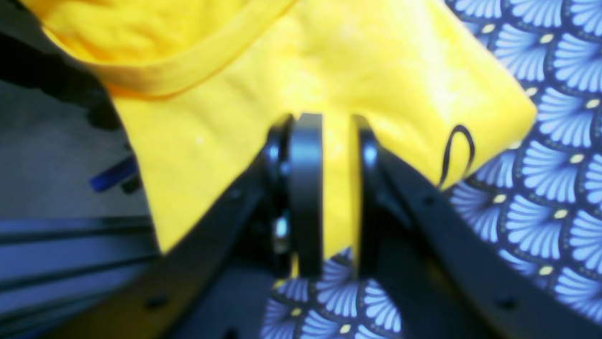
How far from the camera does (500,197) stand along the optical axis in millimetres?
181

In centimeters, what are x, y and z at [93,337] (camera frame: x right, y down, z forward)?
(-2.7, 2.2, 5.3)

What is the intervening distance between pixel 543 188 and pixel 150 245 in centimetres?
31.0

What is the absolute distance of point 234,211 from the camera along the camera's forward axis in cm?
8.2

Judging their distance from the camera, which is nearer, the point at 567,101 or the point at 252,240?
the point at 252,240

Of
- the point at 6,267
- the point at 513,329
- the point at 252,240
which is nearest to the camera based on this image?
the point at 513,329

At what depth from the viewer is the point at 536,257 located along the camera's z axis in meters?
0.174

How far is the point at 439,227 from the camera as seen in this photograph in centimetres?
7.2

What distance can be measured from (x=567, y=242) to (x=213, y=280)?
0.173 m

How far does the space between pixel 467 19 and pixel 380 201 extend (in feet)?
0.493

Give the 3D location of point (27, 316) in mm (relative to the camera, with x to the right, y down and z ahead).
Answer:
(-164, 88, 251)

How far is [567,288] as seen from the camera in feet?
0.553

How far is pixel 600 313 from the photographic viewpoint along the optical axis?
16.3 cm

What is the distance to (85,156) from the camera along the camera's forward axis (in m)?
1.229

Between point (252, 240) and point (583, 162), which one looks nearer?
point (252, 240)

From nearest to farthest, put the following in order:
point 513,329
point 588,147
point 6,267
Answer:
point 513,329 < point 588,147 < point 6,267

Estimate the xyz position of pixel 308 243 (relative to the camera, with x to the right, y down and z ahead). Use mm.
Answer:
(2, 19, 99)

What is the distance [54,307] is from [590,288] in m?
0.306

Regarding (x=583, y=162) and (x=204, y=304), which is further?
(x=583, y=162)

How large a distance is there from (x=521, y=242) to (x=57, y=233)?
29.3cm

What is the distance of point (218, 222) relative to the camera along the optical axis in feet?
0.261

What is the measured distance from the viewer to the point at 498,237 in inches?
7.06
